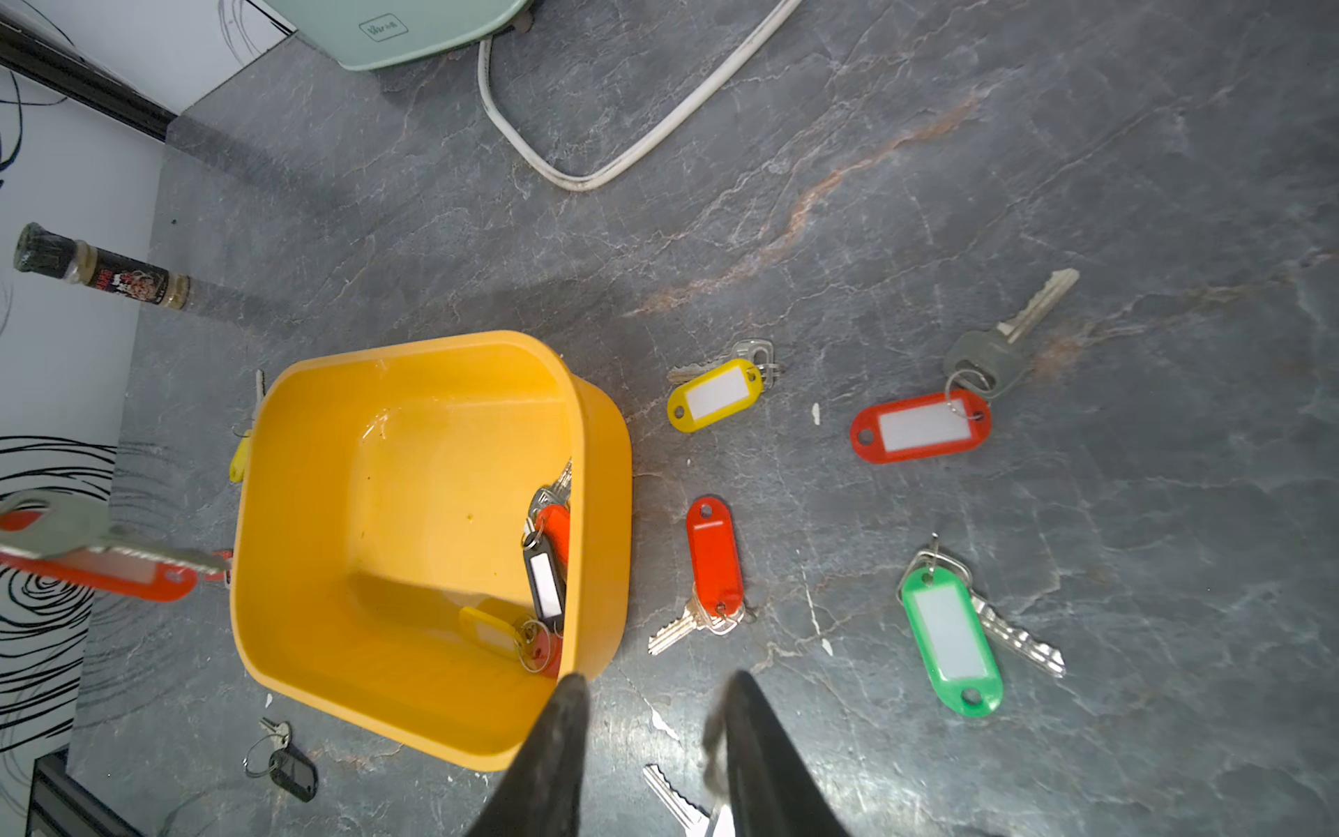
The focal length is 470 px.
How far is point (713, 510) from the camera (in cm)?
21.7
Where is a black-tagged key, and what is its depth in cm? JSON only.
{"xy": [290, 765], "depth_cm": 32.9}
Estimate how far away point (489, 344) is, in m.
0.203
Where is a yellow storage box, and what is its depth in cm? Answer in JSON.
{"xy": [406, 443], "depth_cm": 31.4}
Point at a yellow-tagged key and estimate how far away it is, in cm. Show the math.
Location: (718, 393)
Opposite edges: (669, 418), (761, 374)
Size in pixels = √((761 - 669)² + (418 - 374)²) = 102 px
Physical size ≈ 4.9 cm
Distance = focal length × physical size / size in pixels = 470 × 4.9 / 102 = 22.6 cm
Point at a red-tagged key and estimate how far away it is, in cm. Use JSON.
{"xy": [918, 428], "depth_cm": 18.5}
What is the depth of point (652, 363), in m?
0.243
